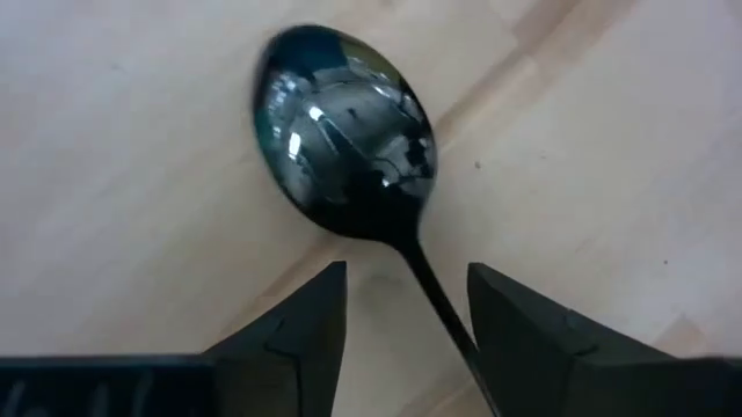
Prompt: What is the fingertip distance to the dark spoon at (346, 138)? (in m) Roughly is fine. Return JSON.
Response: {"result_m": 0.04}

